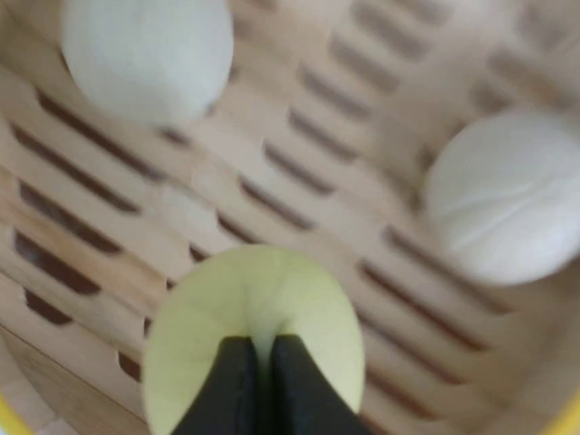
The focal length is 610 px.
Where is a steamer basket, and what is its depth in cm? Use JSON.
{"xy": [70, 206], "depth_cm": 23.5}
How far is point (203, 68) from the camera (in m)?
0.232
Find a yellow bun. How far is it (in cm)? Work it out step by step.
Pixel: (259, 295)
Opposite edges: (143, 356), (356, 318)
Span in pixels = √((356 - 143)² + (356 - 318)²) = 216 px
Real span ≈ 4.4 cm
Depth = focal length × real span / span in pixels = 610 × 4.4 / 216 = 12.4 cm
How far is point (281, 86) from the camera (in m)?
0.241
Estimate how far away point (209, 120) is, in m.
0.239
